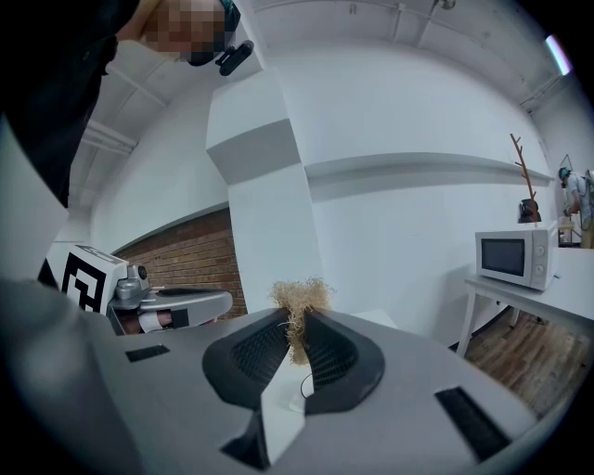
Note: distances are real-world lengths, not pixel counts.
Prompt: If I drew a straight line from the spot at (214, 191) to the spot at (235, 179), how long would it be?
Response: 0.19 meters

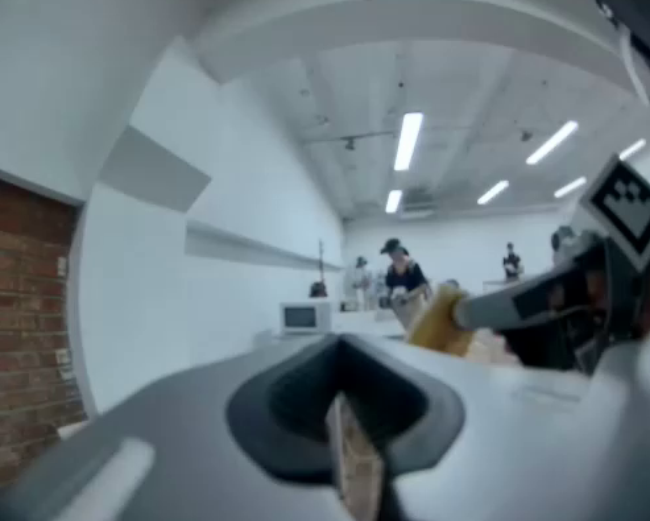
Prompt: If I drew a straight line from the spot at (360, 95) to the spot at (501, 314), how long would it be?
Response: 2.66 meters

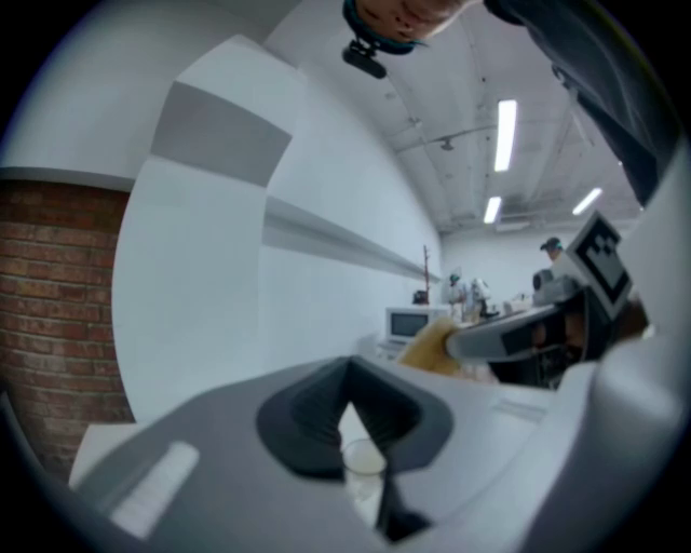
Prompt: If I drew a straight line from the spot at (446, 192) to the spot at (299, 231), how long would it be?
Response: 3.51 meters

